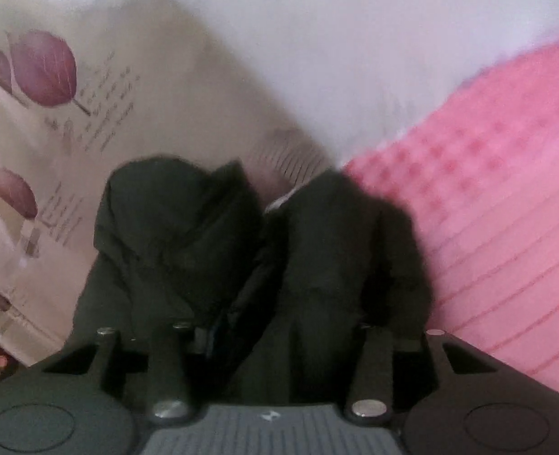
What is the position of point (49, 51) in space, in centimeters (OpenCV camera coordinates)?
(-29.1, -22.5, 31.9)

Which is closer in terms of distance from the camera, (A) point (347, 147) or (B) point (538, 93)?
(B) point (538, 93)

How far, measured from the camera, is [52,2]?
0.288m

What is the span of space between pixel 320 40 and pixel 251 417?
0.346m

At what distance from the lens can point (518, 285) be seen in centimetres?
12.0

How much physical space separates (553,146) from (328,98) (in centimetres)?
24.8

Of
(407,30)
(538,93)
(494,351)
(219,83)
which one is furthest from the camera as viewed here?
(219,83)

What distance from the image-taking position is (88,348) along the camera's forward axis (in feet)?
0.240

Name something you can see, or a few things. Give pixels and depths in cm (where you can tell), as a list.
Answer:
- curtain (25, 108)
- dark garment (256, 253)
- pink blanket (523, 222): 13.9 cm

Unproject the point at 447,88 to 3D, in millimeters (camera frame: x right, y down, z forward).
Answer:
(176, -147, 308)

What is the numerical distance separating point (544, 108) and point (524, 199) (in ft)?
0.296

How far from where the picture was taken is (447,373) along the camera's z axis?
0.065 m

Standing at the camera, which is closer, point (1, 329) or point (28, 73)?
point (28, 73)

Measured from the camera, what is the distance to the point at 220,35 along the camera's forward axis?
32.6 cm

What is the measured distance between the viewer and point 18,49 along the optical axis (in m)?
0.309

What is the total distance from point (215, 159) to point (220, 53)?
12.9 cm

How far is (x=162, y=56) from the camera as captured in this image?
33.7cm

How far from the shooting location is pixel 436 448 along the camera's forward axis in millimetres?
44
